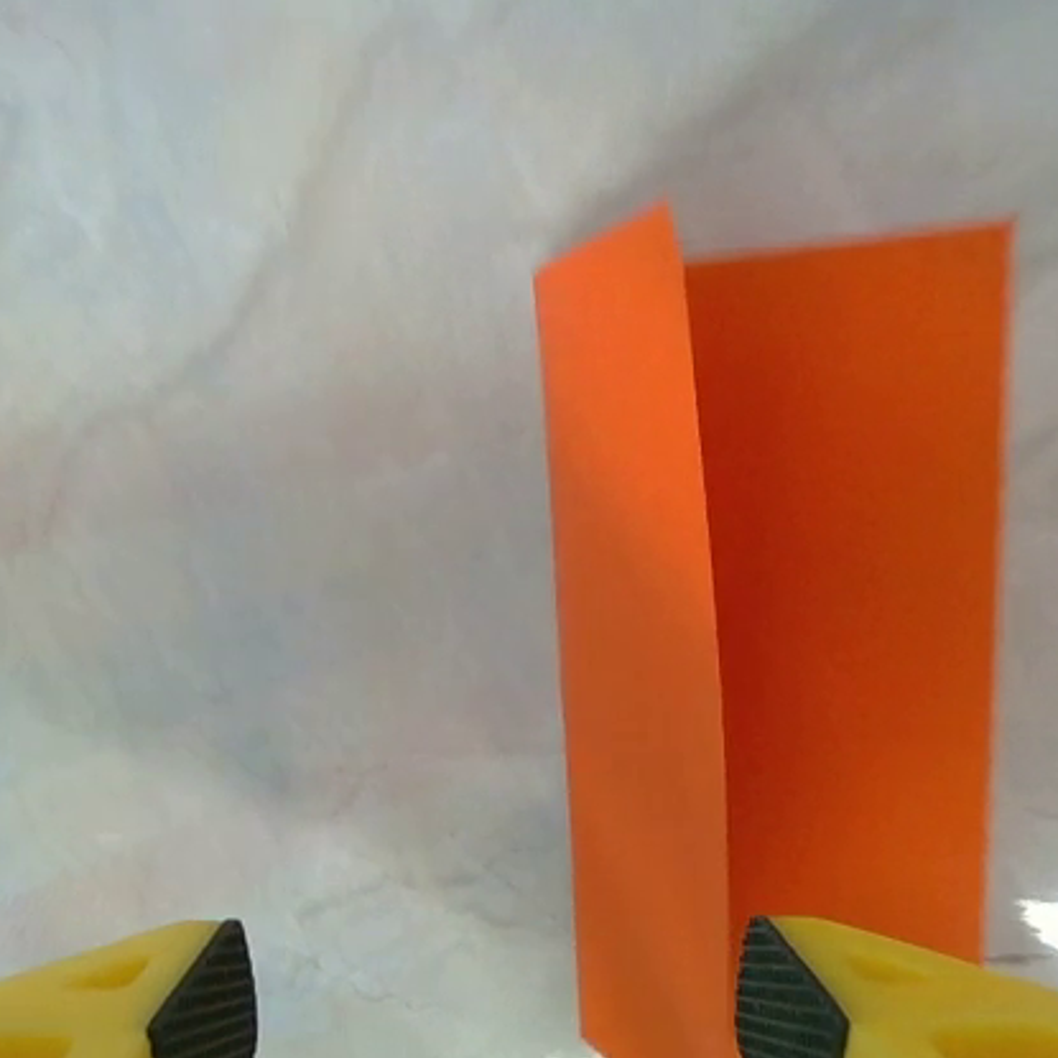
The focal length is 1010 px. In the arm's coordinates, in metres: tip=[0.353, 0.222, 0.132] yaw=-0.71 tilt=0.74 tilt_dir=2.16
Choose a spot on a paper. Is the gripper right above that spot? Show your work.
Paper: at (845, 564)
Spot straight below the gripper: (943, 640)
Offset right in the picture ≈ -0.019 m
Offset up in the picture ≈ 0.011 m
Picture right, in the arm's axes = (cos(yaw), sin(yaw)) = (cos(-0.71), sin(-0.71)) = (0.758, -0.652)
Picture up, in the arm's axes = (-sin(yaw), cos(yaw)) = (0.652, 0.758)
Move = offset right * picture right + offset up * picture up = -0.019 * (0.758, -0.652) + 0.011 * (0.652, 0.758) = (-0.007, 0.021) m
New position = tip + move = (0.353, 0.222) + (-0.007, 0.021) = (0.346, 0.243) m
Length of the move = sqrt((-0.007)^2 + 0.021^2) = 0.022 m
Lined up (within 0.02 m)? 0.022 >= 0.02, so no
